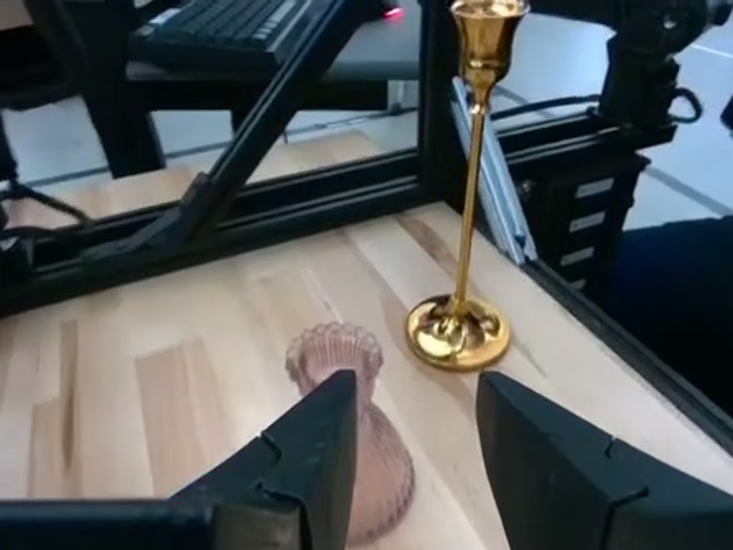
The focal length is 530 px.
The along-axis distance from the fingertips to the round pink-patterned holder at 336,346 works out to 9.9cm.
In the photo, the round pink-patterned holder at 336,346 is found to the left of the gripper.
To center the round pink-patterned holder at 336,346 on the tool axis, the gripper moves 2.5cm to the left and 3.6cm down.
